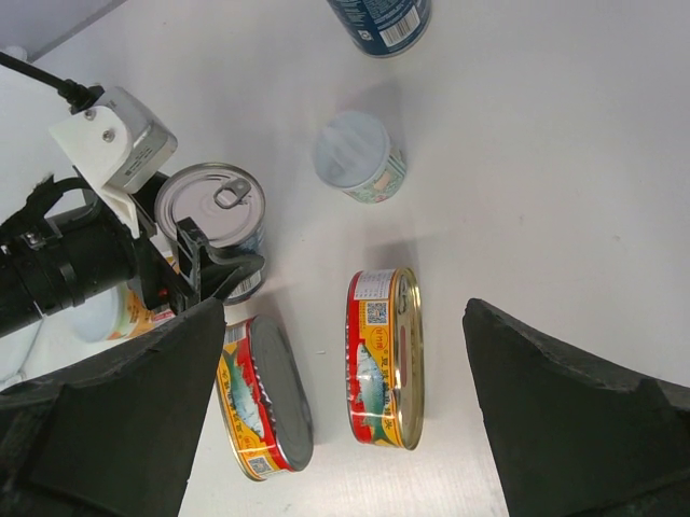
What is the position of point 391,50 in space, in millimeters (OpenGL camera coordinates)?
(42, 202, -406)

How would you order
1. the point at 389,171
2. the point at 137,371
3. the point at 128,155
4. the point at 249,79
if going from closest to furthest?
the point at 137,371 → the point at 128,155 → the point at 389,171 → the point at 249,79

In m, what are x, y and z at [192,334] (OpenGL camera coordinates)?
(-0.044, -0.022, -0.119)

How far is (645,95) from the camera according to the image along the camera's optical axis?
331 mm

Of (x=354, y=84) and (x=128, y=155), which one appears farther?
(x=354, y=84)

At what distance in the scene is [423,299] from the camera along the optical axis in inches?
15.03

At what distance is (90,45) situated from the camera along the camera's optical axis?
0.60 meters

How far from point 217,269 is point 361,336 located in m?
0.12

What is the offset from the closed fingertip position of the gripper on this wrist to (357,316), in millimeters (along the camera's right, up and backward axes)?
(9, -29, -184)

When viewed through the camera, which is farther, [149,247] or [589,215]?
[589,215]

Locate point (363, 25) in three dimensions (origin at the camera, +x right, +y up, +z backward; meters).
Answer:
(0.014, 0.206, -0.370)

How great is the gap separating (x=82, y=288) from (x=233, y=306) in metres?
0.21

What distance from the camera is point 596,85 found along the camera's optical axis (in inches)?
13.57

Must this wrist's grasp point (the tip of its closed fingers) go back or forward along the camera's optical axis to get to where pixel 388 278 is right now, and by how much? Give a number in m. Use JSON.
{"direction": "forward", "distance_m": 0.188}

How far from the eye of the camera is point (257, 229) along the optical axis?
0.34 meters

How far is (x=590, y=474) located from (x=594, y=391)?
15 millimetres

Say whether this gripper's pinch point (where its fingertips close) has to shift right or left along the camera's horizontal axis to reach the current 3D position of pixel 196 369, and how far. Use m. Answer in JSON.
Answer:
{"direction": "left", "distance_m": 0.042}

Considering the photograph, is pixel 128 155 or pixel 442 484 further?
pixel 442 484

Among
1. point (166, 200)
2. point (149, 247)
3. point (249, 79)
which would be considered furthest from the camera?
point (249, 79)

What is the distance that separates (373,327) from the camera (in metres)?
0.33

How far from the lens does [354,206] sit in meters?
0.42

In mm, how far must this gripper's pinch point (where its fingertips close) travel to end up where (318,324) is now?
275

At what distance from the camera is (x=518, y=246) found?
355mm

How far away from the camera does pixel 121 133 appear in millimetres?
210

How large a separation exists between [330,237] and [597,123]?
9.98 inches

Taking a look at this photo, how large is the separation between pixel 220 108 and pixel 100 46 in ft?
0.84

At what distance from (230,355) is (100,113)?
230 millimetres
